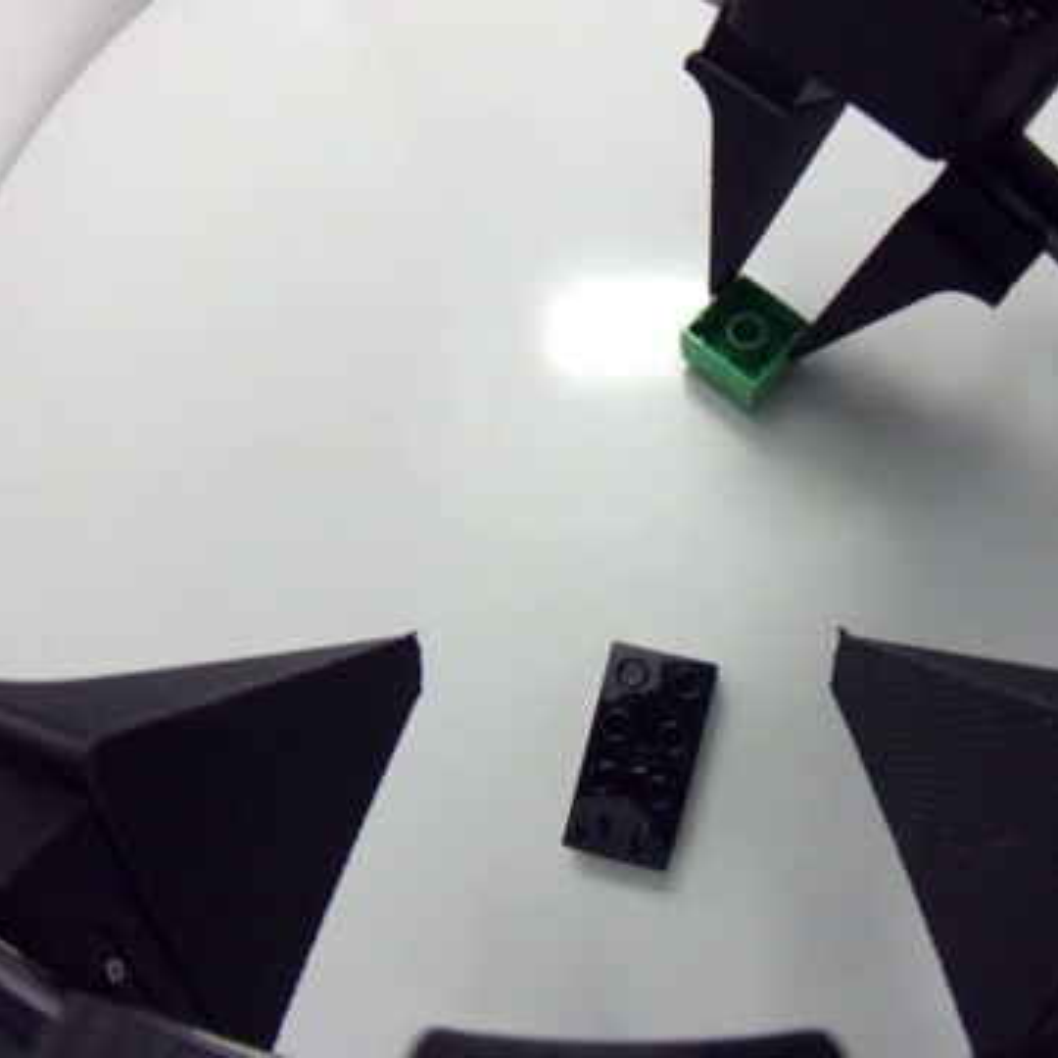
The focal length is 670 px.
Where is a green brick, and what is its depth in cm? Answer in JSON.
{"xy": [747, 327], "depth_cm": 21.4}
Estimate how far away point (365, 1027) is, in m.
0.168
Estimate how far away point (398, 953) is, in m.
0.178
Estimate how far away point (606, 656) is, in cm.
20.3
